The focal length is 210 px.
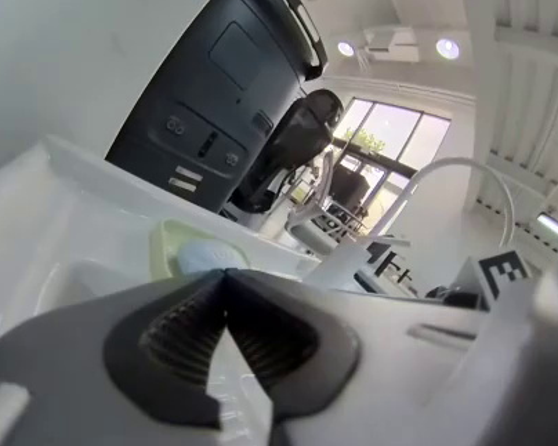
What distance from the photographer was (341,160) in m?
6.228

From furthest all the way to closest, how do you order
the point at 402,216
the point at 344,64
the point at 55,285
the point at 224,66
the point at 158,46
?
the point at 344,64, the point at 224,66, the point at 402,216, the point at 158,46, the point at 55,285

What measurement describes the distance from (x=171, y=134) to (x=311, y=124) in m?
0.848

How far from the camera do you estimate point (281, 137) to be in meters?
1.057

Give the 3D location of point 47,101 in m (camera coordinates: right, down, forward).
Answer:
(-0.208, -0.103, 0.092)

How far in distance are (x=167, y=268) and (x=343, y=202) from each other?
2.805 meters

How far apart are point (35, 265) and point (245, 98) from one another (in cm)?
59.1

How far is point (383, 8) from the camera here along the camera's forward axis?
3486mm

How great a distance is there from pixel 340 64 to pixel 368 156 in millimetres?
3228

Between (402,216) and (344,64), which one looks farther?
(344,64)

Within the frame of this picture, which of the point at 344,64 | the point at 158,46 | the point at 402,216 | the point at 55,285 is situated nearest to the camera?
the point at 55,285

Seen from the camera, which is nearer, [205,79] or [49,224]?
[49,224]

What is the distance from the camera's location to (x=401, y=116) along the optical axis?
5076mm

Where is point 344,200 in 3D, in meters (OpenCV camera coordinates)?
(0.851, -0.265, 2.773)

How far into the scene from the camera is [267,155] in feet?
3.668

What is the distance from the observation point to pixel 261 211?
1.320 meters

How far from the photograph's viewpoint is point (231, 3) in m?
0.316

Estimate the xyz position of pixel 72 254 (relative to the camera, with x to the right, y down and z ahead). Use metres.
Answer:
(-0.132, 0.030, 0.098)

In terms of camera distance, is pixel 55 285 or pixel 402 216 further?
pixel 402 216

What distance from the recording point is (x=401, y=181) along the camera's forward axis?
15.570 feet

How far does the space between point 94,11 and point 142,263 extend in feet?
0.762

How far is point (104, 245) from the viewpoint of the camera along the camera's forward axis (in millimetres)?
125

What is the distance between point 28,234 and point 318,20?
7.390 m
